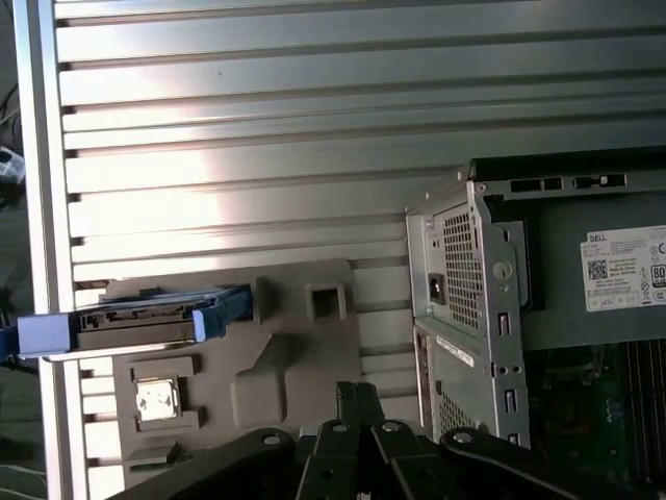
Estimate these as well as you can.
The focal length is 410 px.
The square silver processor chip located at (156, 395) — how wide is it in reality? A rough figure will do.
approx. 0.03 meters

